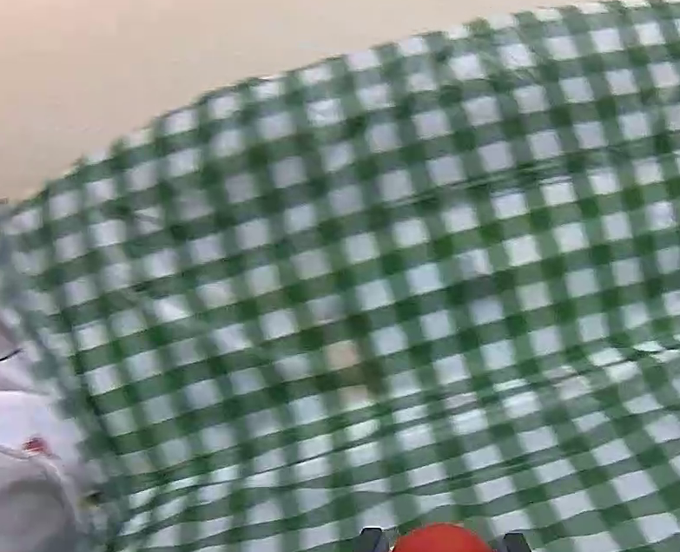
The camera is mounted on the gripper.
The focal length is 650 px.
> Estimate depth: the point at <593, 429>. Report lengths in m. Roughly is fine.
About 0.62 m.
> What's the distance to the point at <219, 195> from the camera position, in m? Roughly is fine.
The point at <219, 195> sits about 0.79 m away.
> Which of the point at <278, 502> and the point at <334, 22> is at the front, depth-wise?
The point at <278, 502> is closer.
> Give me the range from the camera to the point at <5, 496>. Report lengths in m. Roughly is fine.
0.62 m, roughly.
